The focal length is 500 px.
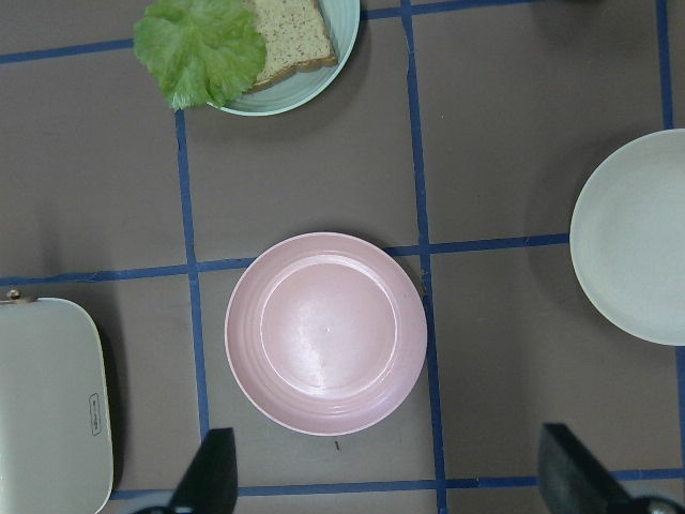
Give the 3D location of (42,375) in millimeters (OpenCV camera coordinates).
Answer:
(-266, 102, 434)

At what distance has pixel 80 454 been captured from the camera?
47.1cm

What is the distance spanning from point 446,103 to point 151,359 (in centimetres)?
40.8

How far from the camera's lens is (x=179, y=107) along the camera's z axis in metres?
0.485

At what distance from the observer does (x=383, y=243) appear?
20.05 inches

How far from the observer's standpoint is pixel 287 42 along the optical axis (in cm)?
48.6

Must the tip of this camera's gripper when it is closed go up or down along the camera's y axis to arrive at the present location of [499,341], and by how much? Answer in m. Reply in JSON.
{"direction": "down", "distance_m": 0.025}

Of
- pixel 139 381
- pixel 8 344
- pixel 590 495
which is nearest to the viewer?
pixel 590 495

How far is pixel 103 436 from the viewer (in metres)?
0.506

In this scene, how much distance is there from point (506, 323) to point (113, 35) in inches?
20.02

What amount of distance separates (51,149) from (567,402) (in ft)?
1.969

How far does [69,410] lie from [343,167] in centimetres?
34.9

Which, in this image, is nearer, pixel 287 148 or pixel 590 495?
pixel 590 495

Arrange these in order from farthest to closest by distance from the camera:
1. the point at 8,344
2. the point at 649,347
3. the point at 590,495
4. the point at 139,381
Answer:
the point at 139,381, the point at 649,347, the point at 8,344, the point at 590,495

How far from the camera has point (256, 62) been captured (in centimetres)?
48.5

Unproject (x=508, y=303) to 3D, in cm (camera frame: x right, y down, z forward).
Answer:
(16.4, 4.5, 49.8)

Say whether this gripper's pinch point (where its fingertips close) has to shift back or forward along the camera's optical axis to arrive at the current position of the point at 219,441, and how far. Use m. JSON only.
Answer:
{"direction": "back", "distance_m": 0.025}

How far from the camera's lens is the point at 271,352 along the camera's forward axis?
515 mm

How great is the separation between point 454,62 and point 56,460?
0.528 m

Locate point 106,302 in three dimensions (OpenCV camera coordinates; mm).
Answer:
(-257, 47, 534)

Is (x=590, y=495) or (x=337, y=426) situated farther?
(x=337, y=426)

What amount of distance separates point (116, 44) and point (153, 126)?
3.82 inches

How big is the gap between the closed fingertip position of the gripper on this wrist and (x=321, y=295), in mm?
354

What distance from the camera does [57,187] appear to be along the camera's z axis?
0.535 m

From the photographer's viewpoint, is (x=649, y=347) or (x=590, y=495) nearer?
(x=590, y=495)

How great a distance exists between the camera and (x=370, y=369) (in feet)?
1.667

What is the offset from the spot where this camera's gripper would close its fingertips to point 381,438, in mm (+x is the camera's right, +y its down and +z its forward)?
(25, 128, 354)
